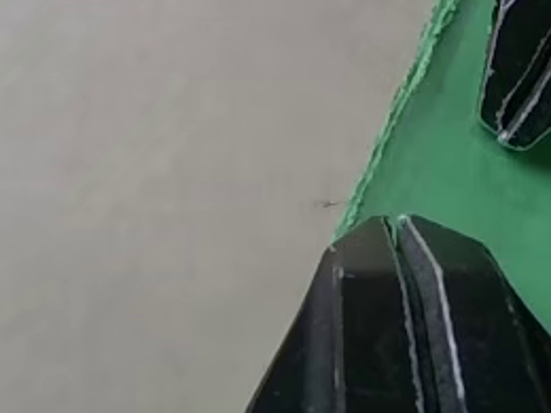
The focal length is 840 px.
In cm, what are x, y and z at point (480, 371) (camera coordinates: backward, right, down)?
(-6.5, 1.6, 1.3)

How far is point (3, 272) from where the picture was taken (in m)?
0.112

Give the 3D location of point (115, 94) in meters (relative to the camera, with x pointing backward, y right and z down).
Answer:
(-0.126, -0.024, -0.017)

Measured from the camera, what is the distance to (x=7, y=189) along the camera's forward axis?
118 millimetres

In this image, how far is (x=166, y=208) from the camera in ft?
0.386

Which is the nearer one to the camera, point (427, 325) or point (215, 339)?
point (427, 325)

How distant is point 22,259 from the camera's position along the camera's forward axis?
0.113 meters

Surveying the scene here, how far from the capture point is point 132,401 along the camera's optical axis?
104mm

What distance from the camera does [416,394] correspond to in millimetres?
62

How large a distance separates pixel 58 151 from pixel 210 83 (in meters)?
0.025

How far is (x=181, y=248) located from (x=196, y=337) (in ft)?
0.042

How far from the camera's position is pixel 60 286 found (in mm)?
111

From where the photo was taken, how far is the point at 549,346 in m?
0.071

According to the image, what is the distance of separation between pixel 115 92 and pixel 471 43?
0.056m

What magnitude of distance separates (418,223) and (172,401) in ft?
0.123

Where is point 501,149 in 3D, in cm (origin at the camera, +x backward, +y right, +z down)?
(-12.1, 3.3, -0.8)

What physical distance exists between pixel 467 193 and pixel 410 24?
0.033 metres

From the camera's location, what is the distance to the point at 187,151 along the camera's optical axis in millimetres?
122

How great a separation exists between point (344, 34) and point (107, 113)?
0.039m
